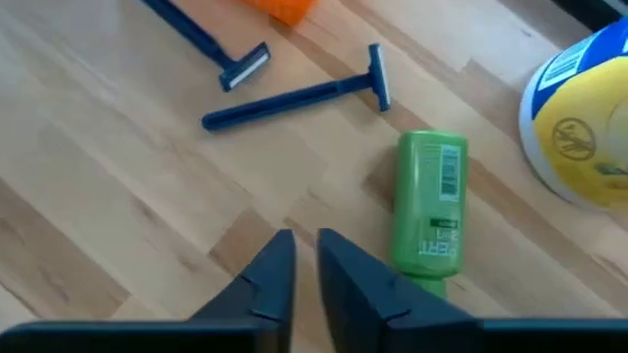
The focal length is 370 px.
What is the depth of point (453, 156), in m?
0.204
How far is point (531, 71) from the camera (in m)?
0.239
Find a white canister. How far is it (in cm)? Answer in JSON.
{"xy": [583, 123], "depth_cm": 18.4}
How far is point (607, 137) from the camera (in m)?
0.175
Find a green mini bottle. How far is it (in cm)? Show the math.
Location: (429, 206)
Edges: (394, 212), (464, 215)
Size in the image = √((464 − 394)² + (215 − 212)²) = 70 px
Actual size ≈ 3.8 cm
Distance from the camera = focal length × actual size ÷ size in the image = 370 × 3.8 ÷ 70 = 20.1 cm
